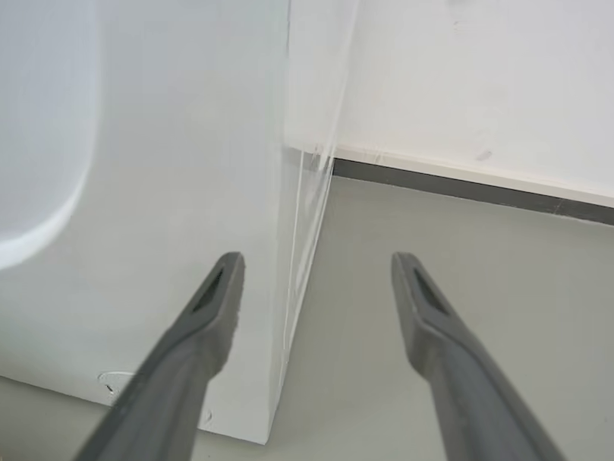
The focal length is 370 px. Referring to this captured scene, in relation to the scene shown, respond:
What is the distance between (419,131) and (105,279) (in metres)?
0.666

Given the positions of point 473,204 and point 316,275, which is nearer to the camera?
point 316,275

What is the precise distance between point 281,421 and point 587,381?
1.411 ft

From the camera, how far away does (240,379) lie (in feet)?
0.988

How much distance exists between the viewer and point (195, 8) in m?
0.126

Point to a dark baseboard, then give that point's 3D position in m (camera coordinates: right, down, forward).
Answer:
(488, 188), at (0.385, -0.090, 0.794)

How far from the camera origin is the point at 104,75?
14.9 cm

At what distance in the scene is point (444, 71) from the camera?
0.680 meters

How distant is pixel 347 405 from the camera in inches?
18.31

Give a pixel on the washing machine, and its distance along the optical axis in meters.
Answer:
(130,162), 0.173 meters

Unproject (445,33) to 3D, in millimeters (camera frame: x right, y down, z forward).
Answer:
(235, -337, 641)

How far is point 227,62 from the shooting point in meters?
0.136

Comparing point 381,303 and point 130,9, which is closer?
point 130,9

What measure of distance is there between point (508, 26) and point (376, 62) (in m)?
0.221

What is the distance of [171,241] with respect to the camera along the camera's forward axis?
0.204 meters

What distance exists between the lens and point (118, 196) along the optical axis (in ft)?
0.619

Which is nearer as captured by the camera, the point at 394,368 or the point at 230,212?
the point at 230,212

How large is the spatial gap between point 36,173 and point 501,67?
0.707m

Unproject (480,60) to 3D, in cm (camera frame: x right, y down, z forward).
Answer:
(30.2, -29.8, 65.5)
